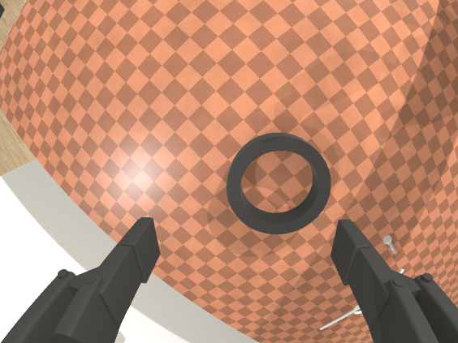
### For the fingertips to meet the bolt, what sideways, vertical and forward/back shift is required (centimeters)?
Measured from the fingertips in the gripper frame, the bolt lies 18.3 cm to the right, 9.1 cm down and 11.8 cm forward.

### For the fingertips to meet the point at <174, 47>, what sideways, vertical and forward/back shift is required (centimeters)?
Measured from the fingertips in the gripper frame, the point at <174, 47> lies 6.9 cm to the left, 12.4 cm up and 13.0 cm forward.

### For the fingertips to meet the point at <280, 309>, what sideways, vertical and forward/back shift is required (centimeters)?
Measured from the fingertips in the gripper frame, the point at <280, 309> lies 5.2 cm to the right, 22.1 cm down and 13.2 cm forward.

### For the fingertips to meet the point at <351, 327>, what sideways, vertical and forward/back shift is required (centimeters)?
Measured from the fingertips in the gripper frame, the point at <351, 327> lies 19.2 cm to the right, 29.6 cm down and 13.1 cm forward.

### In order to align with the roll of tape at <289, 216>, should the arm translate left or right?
Compared with the jaws, the roll of tape is off to the right.

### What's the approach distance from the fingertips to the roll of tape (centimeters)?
For the fingertips to be even with the roll of tape, the arm must advance 11.7 cm.

